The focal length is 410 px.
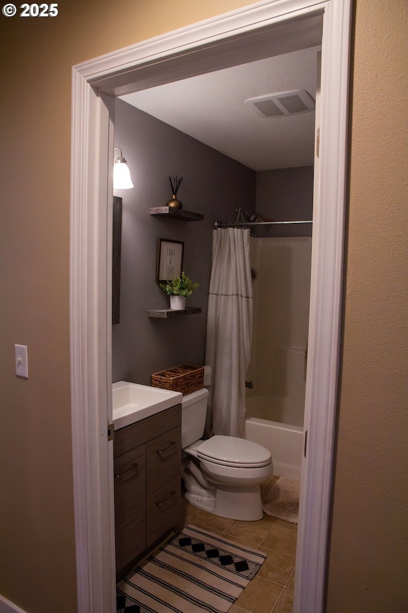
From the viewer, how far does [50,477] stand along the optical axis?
59.1 inches

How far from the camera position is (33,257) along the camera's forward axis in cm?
147

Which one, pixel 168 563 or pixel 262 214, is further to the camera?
pixel 262 214

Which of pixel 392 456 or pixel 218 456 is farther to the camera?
pixel 218 456

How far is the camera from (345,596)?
93 centimetres

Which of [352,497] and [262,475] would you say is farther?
[262,475]

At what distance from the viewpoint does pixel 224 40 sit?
3.32 feet

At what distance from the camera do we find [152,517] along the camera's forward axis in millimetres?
2164

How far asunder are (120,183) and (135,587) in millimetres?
2038

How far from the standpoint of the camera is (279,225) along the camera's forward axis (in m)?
3.92

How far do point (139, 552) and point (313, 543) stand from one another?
1.44 metres

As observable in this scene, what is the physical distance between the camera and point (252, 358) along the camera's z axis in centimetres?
391

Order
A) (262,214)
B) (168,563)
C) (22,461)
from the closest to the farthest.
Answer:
(22,461), (168,563), (262,214)

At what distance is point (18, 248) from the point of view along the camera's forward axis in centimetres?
152

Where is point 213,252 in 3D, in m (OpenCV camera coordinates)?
(0.08, -0.43, 3.28)

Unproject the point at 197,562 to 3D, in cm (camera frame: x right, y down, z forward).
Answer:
(-4, 136, 219)

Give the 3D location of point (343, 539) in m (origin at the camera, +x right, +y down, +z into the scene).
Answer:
(0.31, 0.52, 0.93)

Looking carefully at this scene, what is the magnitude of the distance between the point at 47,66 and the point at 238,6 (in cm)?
73

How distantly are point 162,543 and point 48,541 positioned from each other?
102 cm

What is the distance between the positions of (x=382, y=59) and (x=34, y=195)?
115 cm

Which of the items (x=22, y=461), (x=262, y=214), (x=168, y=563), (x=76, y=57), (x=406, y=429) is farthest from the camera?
(x=262, y=214)

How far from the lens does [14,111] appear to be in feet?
4.89

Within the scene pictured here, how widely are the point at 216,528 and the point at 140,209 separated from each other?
6.54 feet
